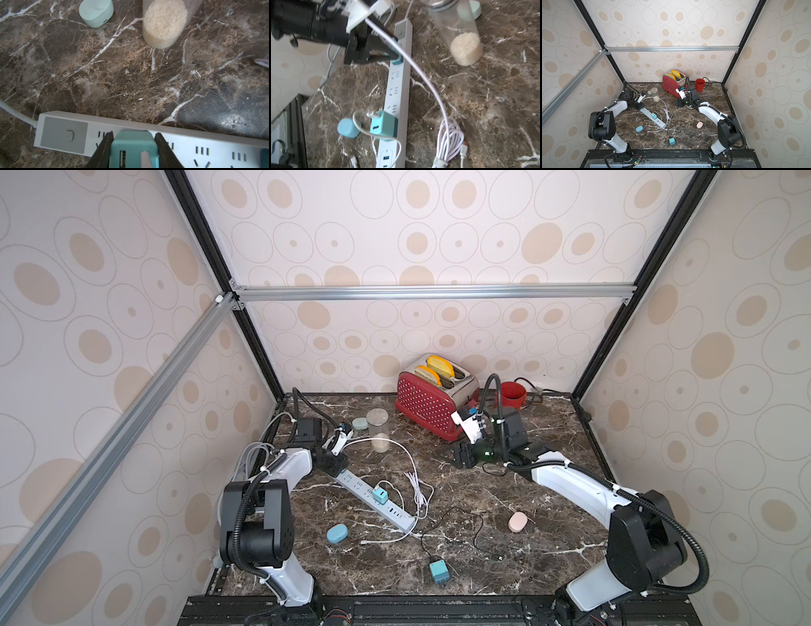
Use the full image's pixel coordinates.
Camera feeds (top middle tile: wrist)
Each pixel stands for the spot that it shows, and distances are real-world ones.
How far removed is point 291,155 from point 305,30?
0.360m

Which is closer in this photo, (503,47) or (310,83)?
(503,47)

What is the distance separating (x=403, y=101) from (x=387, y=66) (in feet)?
0.497

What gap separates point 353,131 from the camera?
413 mm

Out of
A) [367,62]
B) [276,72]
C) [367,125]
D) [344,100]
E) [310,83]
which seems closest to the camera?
[367,62]

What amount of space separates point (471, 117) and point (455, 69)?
11.3 cm

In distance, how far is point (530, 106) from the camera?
0.233 meters

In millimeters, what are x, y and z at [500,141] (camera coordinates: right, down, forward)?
(149, 85, 238)

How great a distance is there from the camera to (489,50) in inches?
12.71

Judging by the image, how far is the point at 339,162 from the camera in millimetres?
420

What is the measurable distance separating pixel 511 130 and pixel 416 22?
391 mm

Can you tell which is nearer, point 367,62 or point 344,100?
point 367,62

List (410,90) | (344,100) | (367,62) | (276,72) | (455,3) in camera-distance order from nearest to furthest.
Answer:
(455,3) → (367,62) → (410,90) → (344,100) → (276,72)

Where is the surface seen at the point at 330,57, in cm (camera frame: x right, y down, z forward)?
(-26.7, -9.2, 68.1)

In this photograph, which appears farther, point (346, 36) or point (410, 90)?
point (410, 90)

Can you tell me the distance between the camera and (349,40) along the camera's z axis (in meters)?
0.324

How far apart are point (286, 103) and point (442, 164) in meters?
0.671

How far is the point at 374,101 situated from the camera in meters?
0.451

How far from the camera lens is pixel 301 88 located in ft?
2.314

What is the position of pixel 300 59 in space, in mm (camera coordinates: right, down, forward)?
(-352, -78, 653)

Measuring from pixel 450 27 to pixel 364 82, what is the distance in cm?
32.3

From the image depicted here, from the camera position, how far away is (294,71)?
66.6 centimetres

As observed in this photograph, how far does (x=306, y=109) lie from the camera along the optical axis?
627 mm
